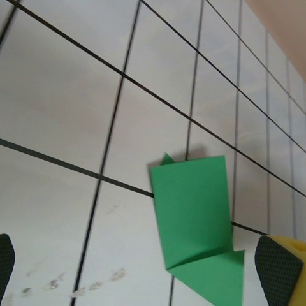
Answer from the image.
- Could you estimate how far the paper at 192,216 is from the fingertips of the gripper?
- roughly 7.1 inches
